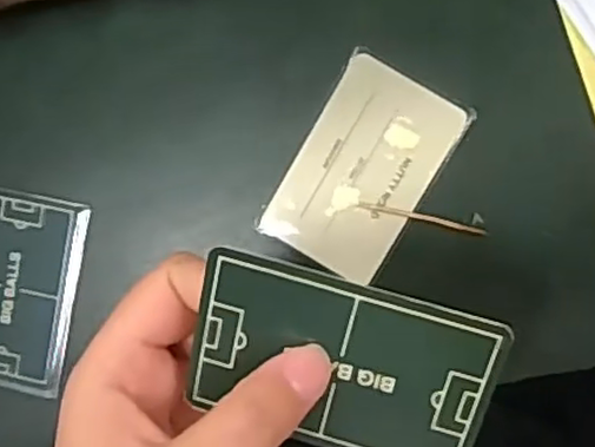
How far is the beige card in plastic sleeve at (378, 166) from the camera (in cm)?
32.6
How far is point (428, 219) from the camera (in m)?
0.32
